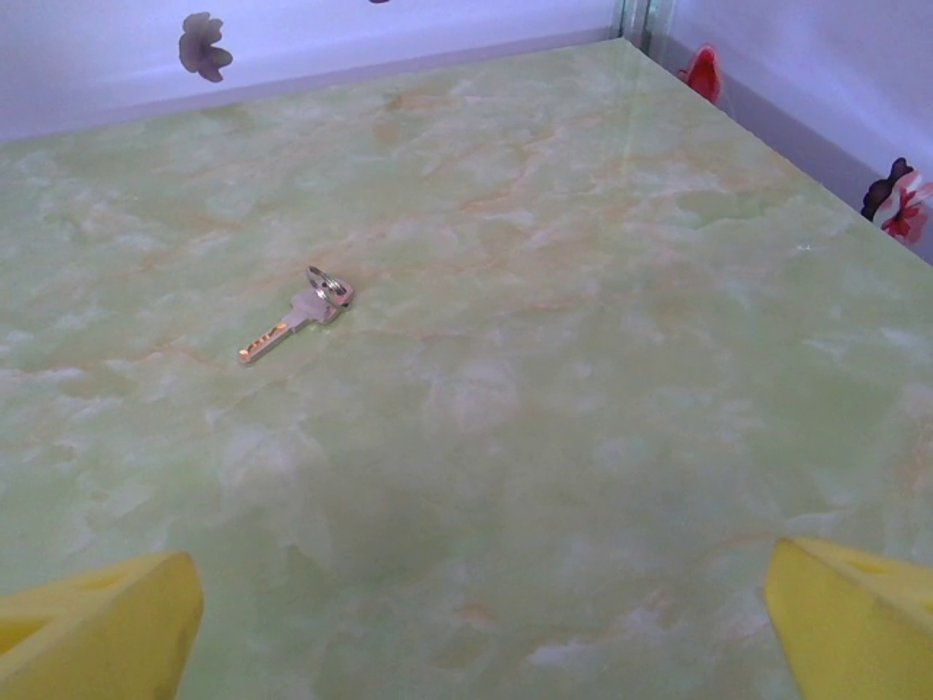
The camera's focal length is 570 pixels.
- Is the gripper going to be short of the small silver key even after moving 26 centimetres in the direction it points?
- No.
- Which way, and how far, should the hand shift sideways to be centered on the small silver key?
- 6.1 centimetres to the left.
